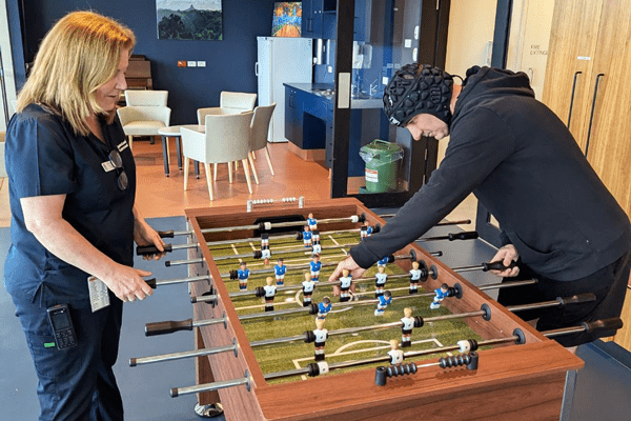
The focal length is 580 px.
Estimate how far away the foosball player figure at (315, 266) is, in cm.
200.6
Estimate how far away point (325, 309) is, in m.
1.688
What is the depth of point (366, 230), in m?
2.375
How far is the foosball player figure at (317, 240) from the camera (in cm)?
231.8
